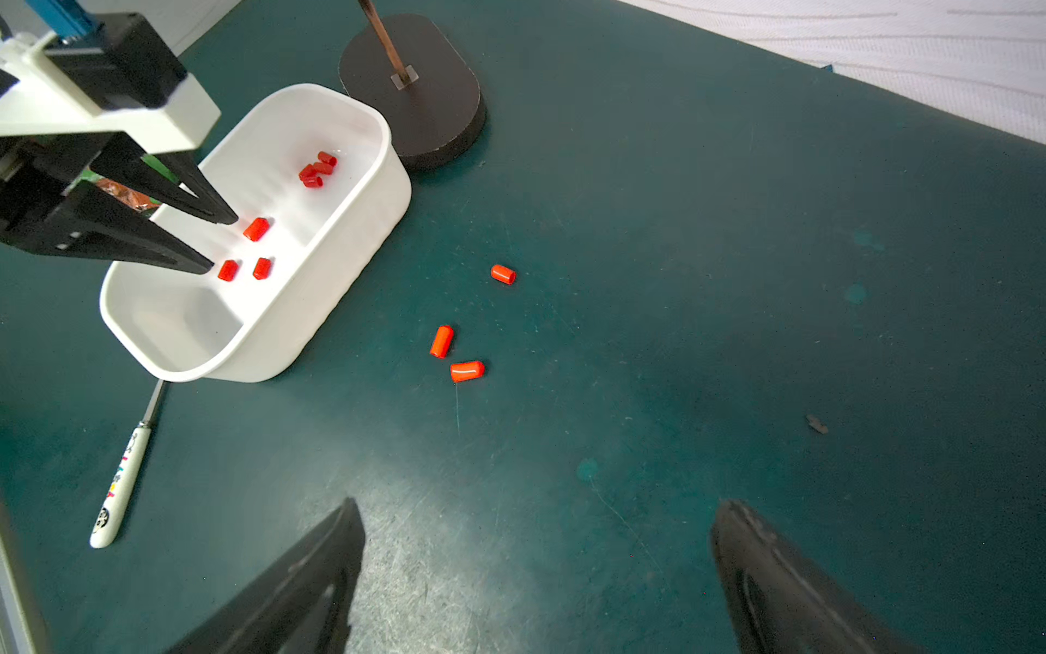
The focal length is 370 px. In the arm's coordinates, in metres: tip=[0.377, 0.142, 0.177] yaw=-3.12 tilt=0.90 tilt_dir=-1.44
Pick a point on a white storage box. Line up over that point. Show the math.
White storage box: at (198, 325)
Going straight down, the gripper lands at: (565, 511)
Gap right in the picture ≈ -0.332 m
Gap up in the picture ≈ 0.138 m
Picture right, in the arm's axes = (cos(yaw), sin(yaw)) = (cos(-3.12), sin(-3.12)) = (-1.000, -0.022)
Picture up, in the arm's axes = (-sin(yaw), cos(yaw)) = (0.022, -1.000)
Move = gap right × picture right + gap up × picture up = -0.332 × (-1.000, -0.022) + 0.138 × (0.022, -1.000) = (0.335, -0.131) m
Goal = tip + move = (0.377, 0.142) + (0.335, -0.131) = (0.712, 0.011) m
Distance to move = √(0.335² + (-0.131)²) = 0.360 m
Lined up already (within 0.02 m)? 0.360 ≥ 0.02, so no
